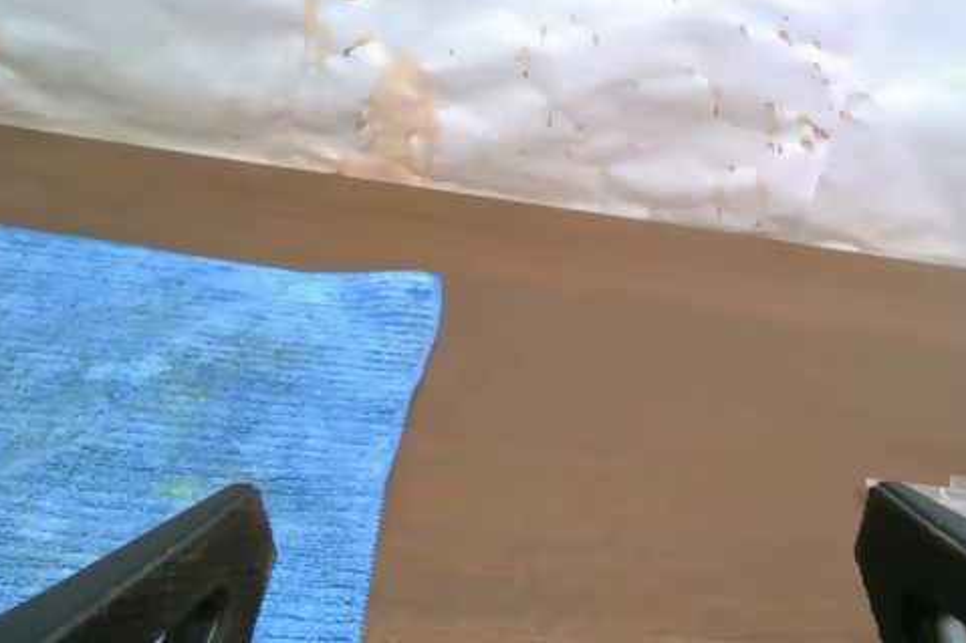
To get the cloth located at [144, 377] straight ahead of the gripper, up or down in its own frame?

down

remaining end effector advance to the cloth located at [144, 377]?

199 millimetres

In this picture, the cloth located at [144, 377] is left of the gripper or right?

left

